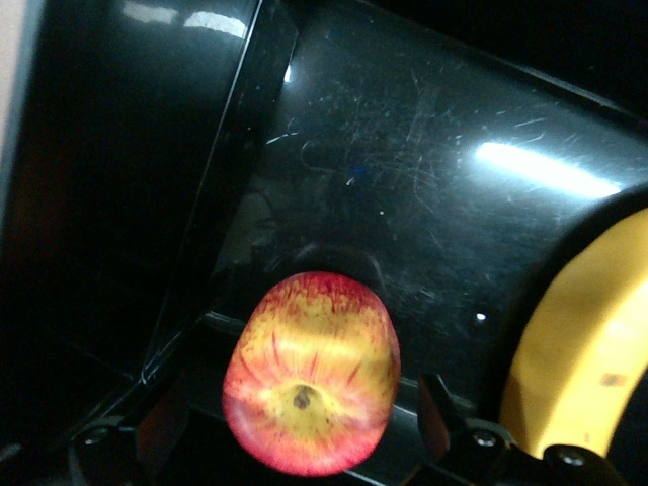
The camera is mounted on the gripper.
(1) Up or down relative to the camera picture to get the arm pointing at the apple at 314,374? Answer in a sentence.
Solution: In the wrist camera frame, the gripper points at the apple at 314,374 by going up.
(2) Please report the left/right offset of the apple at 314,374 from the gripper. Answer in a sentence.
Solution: In the left-right direction, the apple at 314,374 is displaced from the claw by 0.6 cm to the right.
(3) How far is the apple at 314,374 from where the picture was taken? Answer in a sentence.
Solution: The camera sees the apple at 314,374 at a depth of 13.0 cm.
